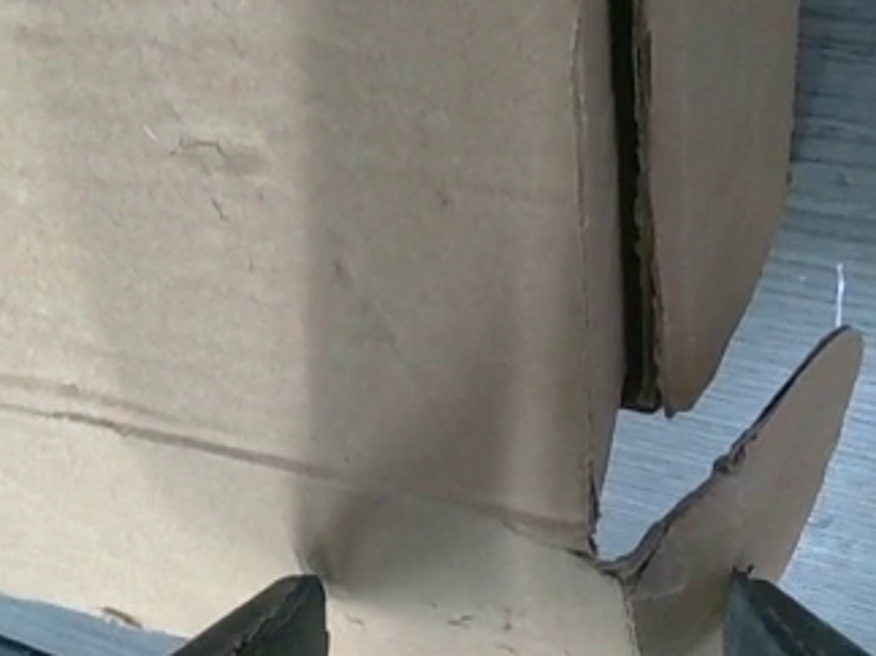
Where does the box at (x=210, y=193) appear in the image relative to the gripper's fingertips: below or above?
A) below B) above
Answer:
B) above
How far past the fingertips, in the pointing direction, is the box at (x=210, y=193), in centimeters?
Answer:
1.5 centimeters.
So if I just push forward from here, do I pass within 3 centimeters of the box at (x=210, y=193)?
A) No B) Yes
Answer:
A) No
